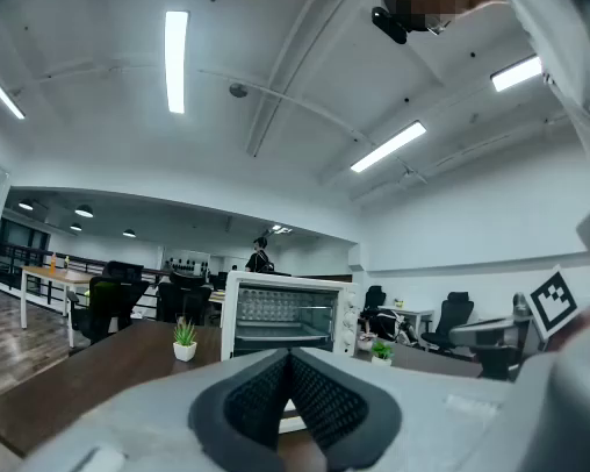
Which is farther from the spot the photo was taken from, point (374, 260) or point (139, 151)? point (374, 260)
Please compare point (302, 143) and point (276, 240) and say which is nearer to the camera. point (302, 143)
Does point (338, 134) lie farther from the camera than point (258, 180)? Answer yes or no. no
Tell me the distance between the camera and point (445, 259). approximately 2.34 meters
